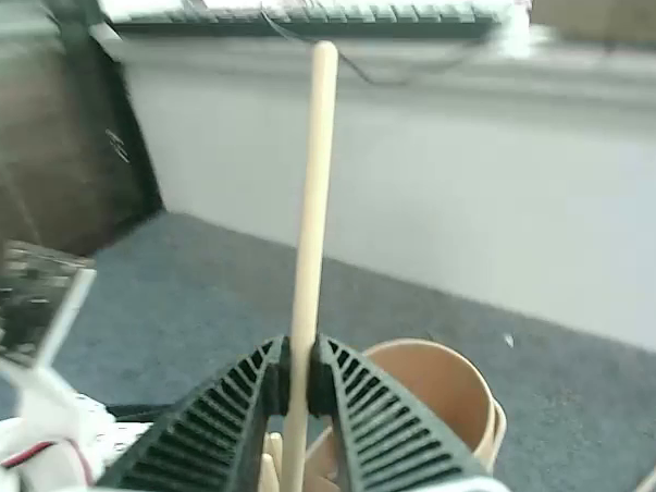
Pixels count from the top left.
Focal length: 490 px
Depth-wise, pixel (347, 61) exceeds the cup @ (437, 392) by 22 cm.
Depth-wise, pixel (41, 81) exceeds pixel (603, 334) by 14 cm.
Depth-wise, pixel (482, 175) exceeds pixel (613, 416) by 8 cm.
